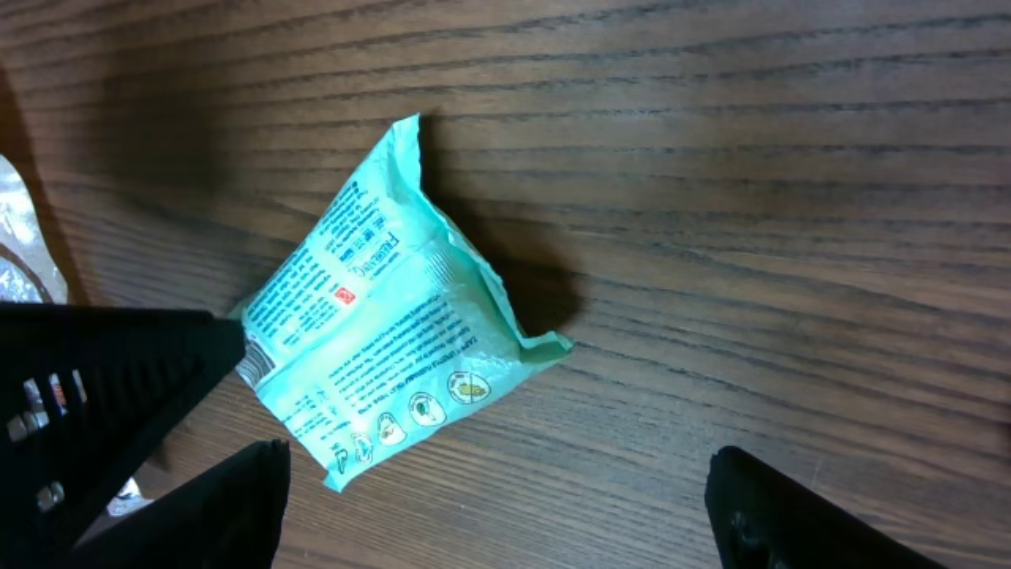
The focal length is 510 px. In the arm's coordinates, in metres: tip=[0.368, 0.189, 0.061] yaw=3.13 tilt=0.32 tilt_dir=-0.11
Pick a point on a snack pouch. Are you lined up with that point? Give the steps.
Snack pouch: pixel (387, 345)
Where the gripper would land: (561, 341)
Error right in the image ~ -0.051 m
Error up in the image ~ -0.008 m
Image right, in the arm's axes = (cos(yaw), sin(yaw)) = (cos(3.13), sin(3.13)) = (-1.000, 0.012)
Image up, in the arm's axes = (-sin(yaw), cos(yaw)) = (-0.012, -1.000)
Move = error right * image right + error up * image up = -0.051 * (-1.000, 0.012) + (-0.008) * (-0.012, -1.000) = (0.051, 0.007) m
Goal = tip + move = (0.368, 0.189) + (0.051, 0.007) = (0.419, 0.196) m
Length of the move = sqrt(0.051**2 + 0.007**2) = 0.051 m
Lined up (within 0.02 m)? 0.051 >= 0.02, so no
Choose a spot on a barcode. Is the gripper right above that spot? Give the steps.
Barcode: pixel (255, 365)
Where the gripper would land: (561, 341)
Error right in the image ~ -0.109 m
Error up in the image ~ -0.029 m
Image right, in the arm's axes = (cos(yaw), sin(yaw)) = (cos(3.13), sin(3.13)) = (-1.000, 0.012)
Image up, in the arm's axes = (-sin(yaw), cos(yaw)) = (-0.012, -1.000)
Move = error right * image right + error up * image up = -0.109 * (-1.000, 0.012) + (-0.029) * (-0.012, -1.000) = (0.109, 0.028) m
Goal = tip + move = (0.368, 0.189) + (0.109, 0.028) = (0.477, 0.217) m
Length of the move = sqrt(0.109**2 + 0.028**2) = 0.113 m
Lined up (within 0.02 m)? 0.113 >= 0.02, so no
